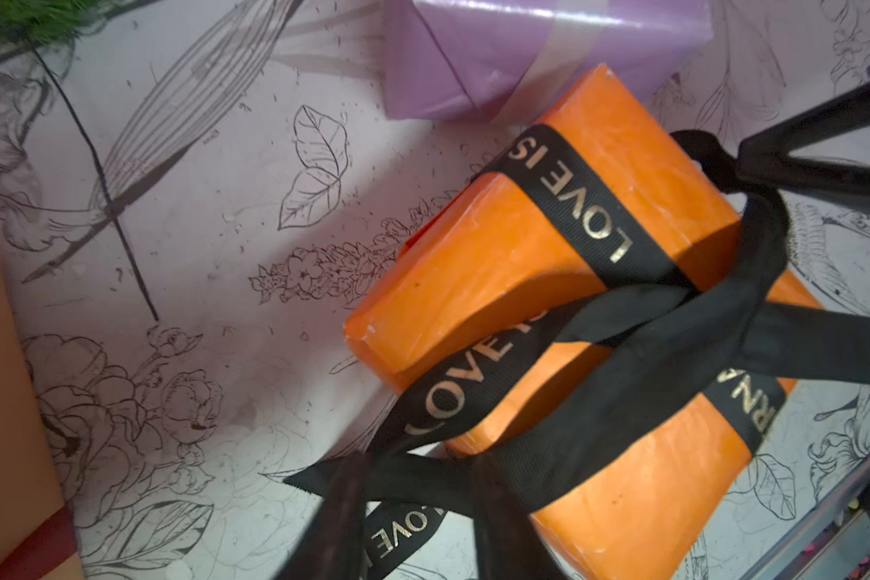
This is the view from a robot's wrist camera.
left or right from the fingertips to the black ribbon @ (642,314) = right
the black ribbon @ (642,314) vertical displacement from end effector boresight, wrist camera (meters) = up 0.027
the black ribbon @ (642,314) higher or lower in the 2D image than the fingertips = higher
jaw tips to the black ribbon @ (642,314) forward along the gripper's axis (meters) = 0.031
